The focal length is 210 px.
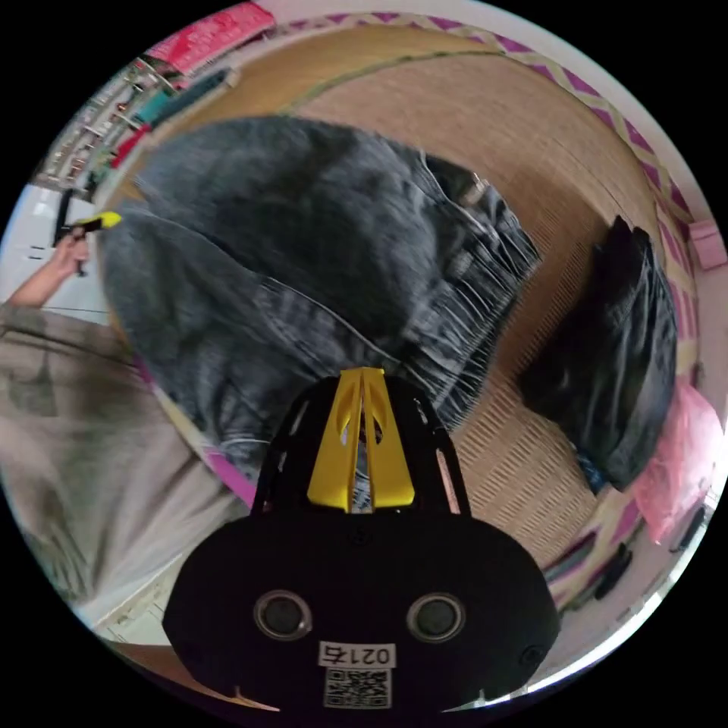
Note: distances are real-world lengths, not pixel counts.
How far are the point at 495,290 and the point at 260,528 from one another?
25.7 centimetres

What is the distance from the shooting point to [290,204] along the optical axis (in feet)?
0.67

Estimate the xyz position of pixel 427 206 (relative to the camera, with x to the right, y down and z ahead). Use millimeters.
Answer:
(65, -179, 187)

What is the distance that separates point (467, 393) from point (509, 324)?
10.2 centimetres

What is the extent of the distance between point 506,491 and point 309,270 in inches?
15.51

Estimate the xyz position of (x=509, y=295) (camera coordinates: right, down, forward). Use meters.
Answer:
(0.155, -0.085, 0.197)

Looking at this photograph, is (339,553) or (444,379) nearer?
(339,553)

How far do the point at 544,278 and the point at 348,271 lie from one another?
0.25 meters

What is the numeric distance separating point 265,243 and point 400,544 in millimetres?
295

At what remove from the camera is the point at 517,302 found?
0.715ft

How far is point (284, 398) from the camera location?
232mm

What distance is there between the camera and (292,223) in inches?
8.17

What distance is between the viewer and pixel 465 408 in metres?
0.23

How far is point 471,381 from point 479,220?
0.18 meters

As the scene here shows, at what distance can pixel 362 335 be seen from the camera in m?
0.21

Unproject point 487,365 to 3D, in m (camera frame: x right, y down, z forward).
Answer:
(0.139, -0.009, 0.226)

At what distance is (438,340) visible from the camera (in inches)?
7.84

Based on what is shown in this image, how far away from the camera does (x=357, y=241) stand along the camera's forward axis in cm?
19.6

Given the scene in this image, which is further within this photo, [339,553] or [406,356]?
[406,356]

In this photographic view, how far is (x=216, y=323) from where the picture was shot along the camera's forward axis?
0.24 metres
